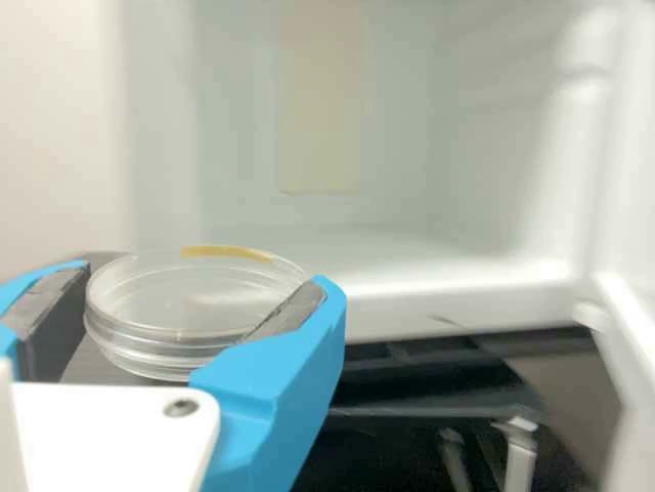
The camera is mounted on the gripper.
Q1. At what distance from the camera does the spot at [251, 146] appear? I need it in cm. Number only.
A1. 54.0

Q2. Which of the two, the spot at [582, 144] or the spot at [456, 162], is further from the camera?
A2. spot at [456, 162]

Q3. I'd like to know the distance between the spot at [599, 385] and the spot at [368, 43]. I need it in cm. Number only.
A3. 40.6

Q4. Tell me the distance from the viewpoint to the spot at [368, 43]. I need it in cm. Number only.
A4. 52.1

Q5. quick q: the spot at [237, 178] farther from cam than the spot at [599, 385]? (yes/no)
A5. yes

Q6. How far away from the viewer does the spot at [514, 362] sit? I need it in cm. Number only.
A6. 31.7

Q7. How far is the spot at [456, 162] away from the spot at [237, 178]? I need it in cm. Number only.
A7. 25.2

